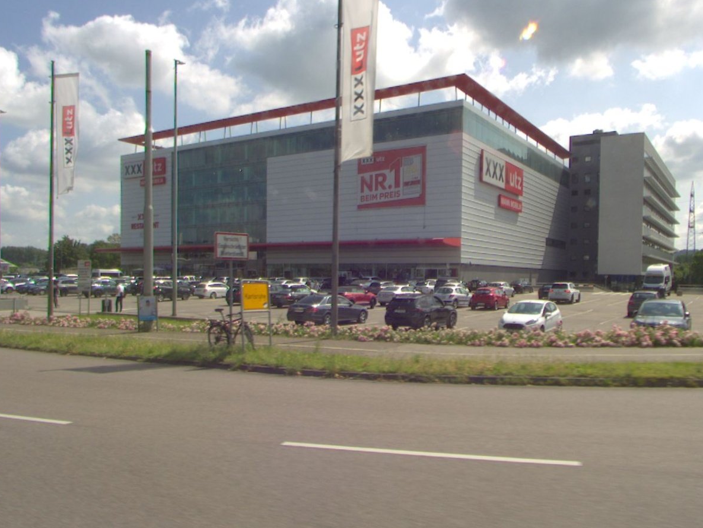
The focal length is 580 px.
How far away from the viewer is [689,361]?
389 inches

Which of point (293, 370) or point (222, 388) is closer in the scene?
point (222, 388)

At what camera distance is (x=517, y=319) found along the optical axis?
71.0ft

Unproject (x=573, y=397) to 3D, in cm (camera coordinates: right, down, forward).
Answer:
(319, 183, 814)

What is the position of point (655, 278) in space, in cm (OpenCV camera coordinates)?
(3245, 154, 6088)

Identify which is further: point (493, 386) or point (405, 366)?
point (405, 366)

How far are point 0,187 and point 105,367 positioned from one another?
123 feet

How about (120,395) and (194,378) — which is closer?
(120,395)

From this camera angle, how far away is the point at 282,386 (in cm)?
960

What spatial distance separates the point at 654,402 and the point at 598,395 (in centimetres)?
81

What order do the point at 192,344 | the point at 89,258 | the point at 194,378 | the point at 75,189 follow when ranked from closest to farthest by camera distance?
the point at 194,378 < the point at 192,344 < the point at 75,189 < the point at 89,258

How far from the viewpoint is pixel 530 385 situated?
30.4ft

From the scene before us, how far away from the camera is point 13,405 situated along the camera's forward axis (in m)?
7.94

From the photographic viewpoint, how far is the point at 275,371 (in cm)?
1168

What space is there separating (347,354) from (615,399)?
6.01 m

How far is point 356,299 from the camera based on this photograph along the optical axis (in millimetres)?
38512

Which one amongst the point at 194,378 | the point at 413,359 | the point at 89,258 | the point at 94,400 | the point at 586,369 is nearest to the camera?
the point at 94,400

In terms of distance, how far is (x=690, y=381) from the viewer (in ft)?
29.4

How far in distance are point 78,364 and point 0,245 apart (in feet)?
118

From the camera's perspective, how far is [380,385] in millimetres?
9591

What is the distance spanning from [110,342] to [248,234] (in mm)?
5297

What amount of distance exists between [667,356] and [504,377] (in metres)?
4.03

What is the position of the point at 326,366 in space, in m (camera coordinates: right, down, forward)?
(-0.48, 1.94, 11.45)
